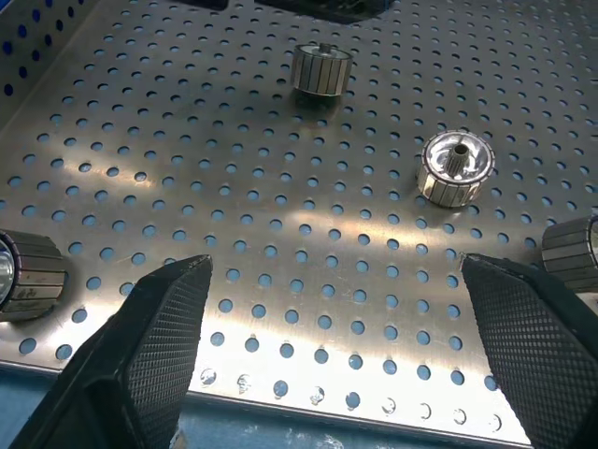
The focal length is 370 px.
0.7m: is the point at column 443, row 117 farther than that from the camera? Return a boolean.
False
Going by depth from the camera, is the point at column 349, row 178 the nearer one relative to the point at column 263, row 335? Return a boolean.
False
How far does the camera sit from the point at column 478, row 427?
0.16m.
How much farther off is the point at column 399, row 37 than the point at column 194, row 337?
0.22m.
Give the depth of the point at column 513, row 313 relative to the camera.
0.08m.
